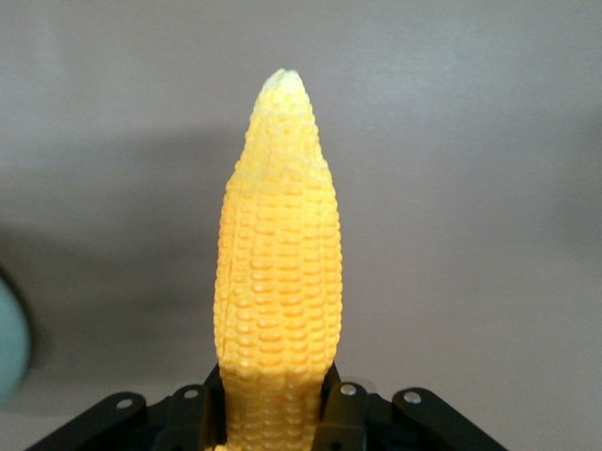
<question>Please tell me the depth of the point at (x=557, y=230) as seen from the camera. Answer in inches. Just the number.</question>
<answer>15.4</answer>
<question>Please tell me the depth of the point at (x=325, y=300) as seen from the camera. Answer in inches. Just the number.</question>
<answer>4.9</answer>
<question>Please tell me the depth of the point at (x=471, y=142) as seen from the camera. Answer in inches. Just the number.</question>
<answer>14.3</answer>
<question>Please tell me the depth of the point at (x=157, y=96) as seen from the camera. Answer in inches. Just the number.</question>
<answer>13.8</answer>
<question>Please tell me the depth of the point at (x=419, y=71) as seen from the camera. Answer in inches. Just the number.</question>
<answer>13.5</answer>
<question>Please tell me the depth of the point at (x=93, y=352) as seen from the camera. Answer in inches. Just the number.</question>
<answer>17.2</answer>
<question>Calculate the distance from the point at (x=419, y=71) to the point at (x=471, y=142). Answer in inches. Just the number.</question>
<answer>3.4</answer>
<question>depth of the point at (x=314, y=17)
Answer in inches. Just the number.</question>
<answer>13.0</answer>
